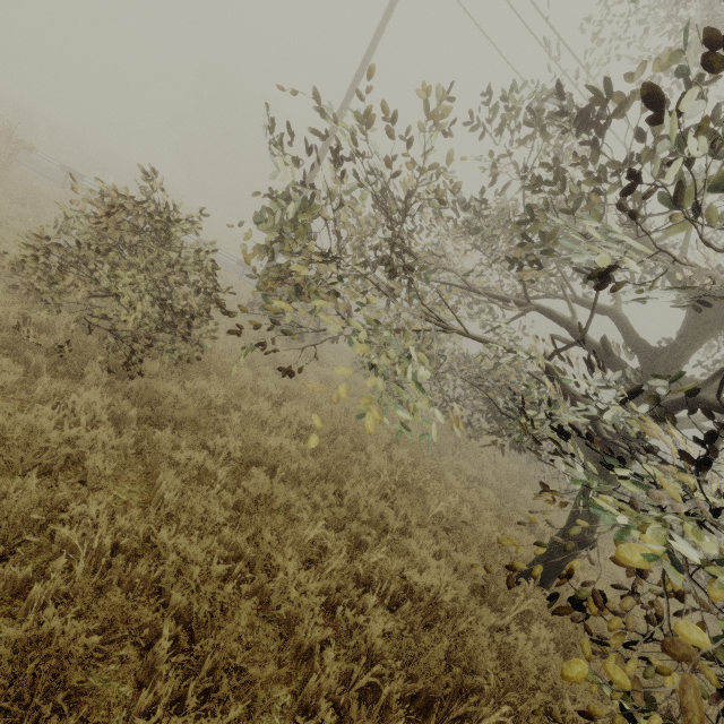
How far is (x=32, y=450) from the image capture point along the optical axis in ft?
12.0

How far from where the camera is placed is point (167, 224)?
541 centimetres

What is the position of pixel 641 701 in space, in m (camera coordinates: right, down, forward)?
(1.61, 1.96, 2.08)

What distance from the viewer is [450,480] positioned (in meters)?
8.19

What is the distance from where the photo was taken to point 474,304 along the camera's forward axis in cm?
961

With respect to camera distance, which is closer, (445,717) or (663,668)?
(663,668)

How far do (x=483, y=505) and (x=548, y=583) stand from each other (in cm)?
200

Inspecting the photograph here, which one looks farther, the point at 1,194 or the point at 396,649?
the point at 1,194

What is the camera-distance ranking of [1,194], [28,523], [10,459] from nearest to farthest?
[28,523] < [10,459] < [1,194]

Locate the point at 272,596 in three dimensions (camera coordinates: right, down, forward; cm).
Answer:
(-91, 238, 368)

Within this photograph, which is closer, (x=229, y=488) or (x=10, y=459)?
(x=10, y=459)

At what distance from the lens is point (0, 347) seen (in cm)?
494

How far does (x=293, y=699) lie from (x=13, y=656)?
2076 mm

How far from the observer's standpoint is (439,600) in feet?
13.6

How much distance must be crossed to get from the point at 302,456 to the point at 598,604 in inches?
190

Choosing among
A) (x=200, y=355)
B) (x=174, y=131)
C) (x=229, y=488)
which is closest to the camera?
(x=229, y=488)

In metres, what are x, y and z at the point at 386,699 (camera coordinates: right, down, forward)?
(0.22, 3.02, 3.23)

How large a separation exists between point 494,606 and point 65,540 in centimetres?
548

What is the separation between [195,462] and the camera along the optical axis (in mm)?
4562

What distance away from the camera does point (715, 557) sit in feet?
34.3

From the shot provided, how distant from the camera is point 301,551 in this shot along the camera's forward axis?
13.8ft

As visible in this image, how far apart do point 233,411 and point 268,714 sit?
155 inches

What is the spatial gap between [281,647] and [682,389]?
13.4ft
